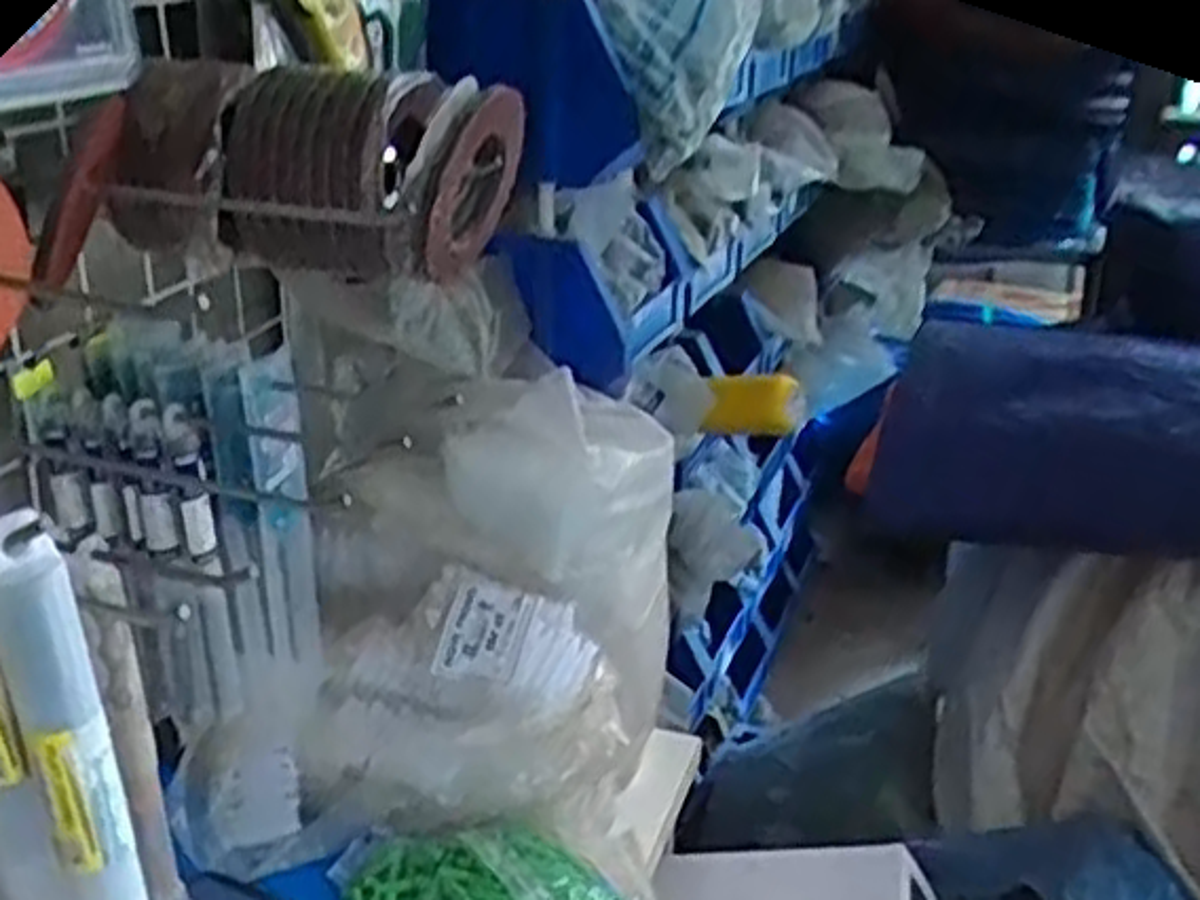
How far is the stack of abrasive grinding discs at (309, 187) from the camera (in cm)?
59.2
